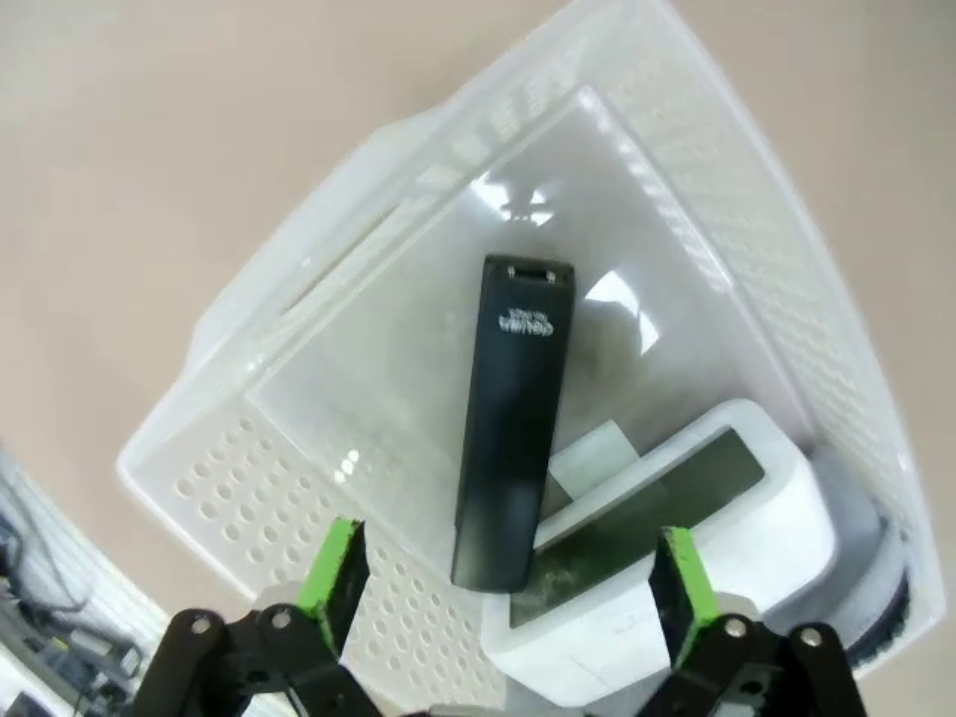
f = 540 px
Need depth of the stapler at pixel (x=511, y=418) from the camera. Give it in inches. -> Estimated at 7.1 in.
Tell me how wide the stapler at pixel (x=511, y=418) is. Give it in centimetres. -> Close to 2.9 cm.
